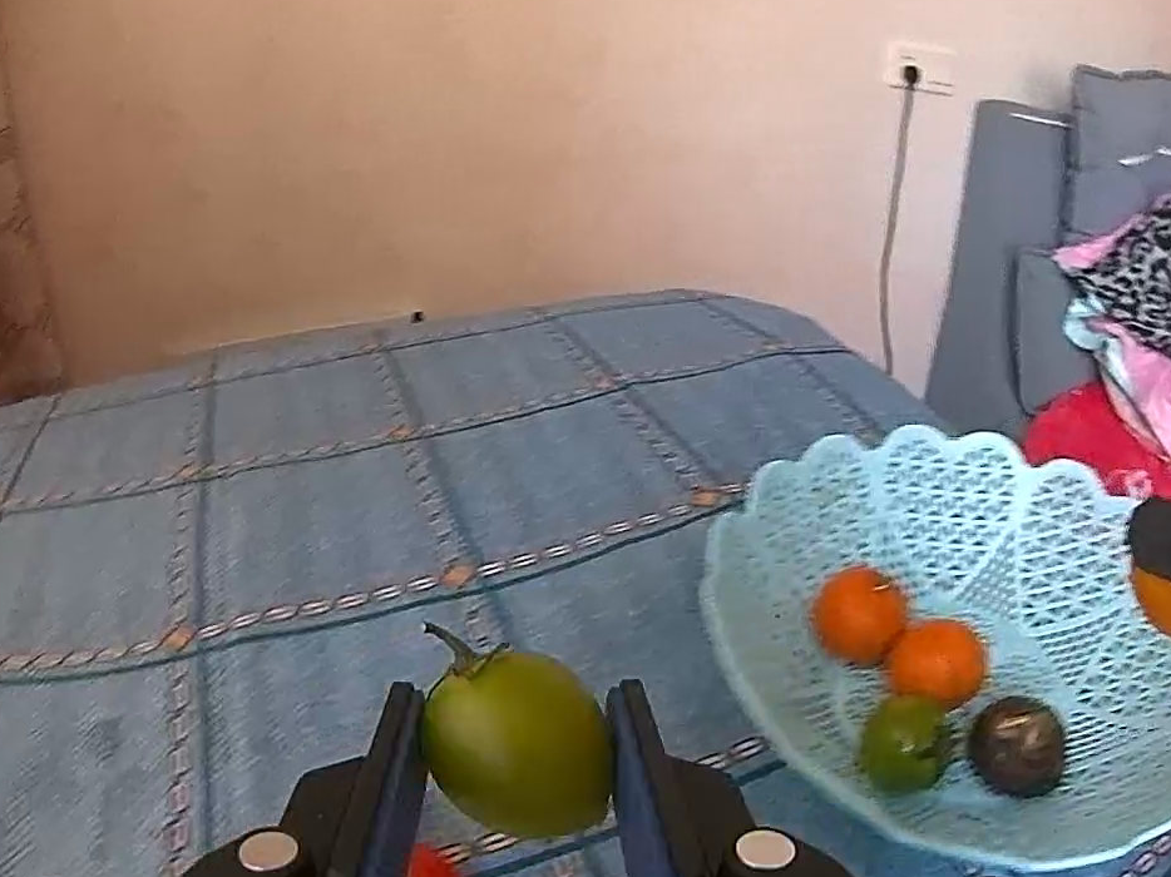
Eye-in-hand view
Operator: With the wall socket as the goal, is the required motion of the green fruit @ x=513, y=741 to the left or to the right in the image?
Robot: right
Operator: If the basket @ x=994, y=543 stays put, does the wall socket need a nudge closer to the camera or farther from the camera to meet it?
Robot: closer
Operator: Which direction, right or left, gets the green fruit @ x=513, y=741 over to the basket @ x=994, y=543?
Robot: right
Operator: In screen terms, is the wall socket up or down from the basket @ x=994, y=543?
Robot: up
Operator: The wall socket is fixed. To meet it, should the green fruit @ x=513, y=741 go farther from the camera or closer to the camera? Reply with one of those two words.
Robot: farther
